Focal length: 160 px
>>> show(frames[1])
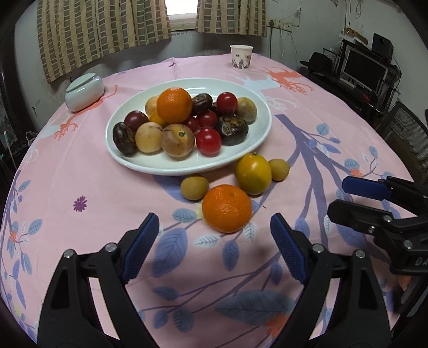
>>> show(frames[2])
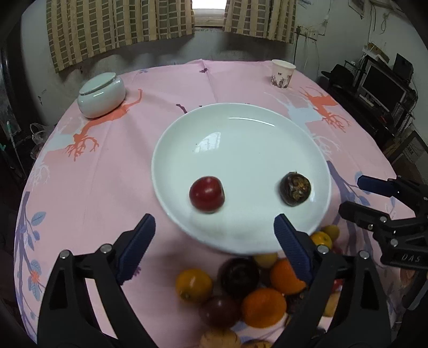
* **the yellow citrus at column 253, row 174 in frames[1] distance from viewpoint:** 15.2 cm
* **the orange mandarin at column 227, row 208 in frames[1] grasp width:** 4.4 cm
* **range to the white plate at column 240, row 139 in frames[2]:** 27.2 cm
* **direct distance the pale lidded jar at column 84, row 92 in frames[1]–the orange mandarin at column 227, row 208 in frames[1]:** 48.2 cm
